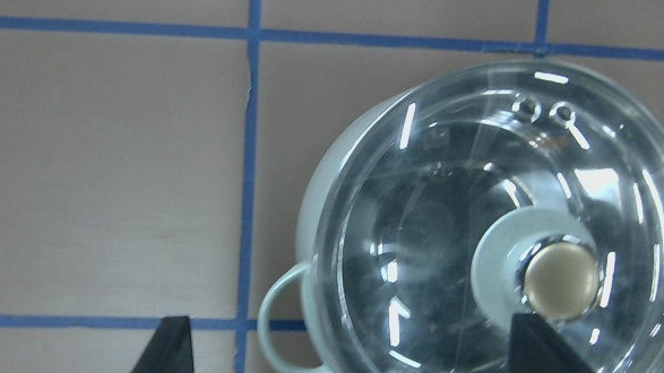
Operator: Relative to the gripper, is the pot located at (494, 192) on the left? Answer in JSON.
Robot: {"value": false}
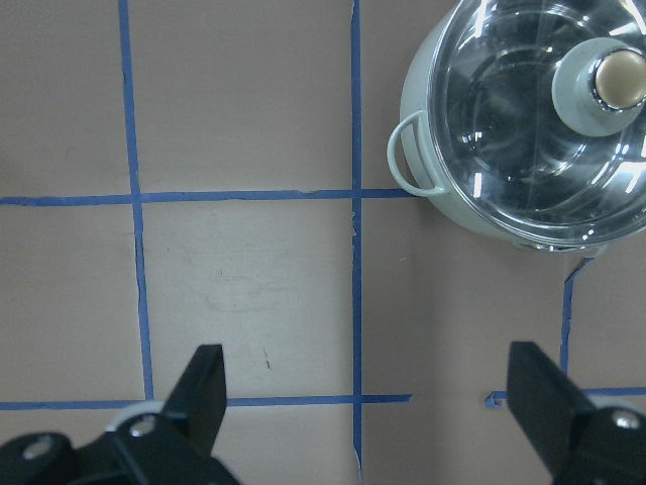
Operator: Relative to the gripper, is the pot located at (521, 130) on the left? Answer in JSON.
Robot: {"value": false}
